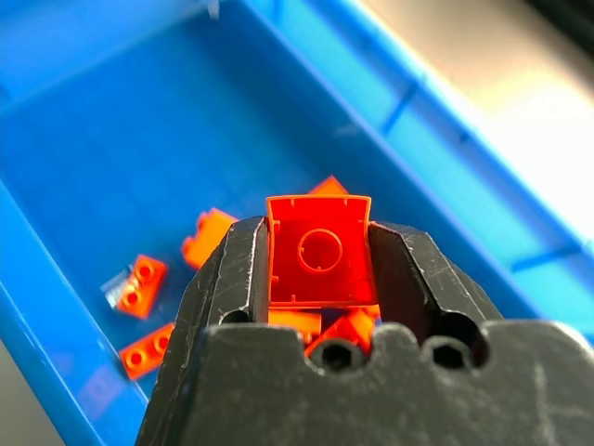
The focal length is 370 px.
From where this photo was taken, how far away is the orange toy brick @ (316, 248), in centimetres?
11.1 cm
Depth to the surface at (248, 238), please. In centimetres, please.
8.4 cm
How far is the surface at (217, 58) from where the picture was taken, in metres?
0.245 m
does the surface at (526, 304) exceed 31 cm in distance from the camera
nope
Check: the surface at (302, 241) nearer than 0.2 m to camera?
yep
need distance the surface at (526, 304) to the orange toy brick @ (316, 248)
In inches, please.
5.1 in
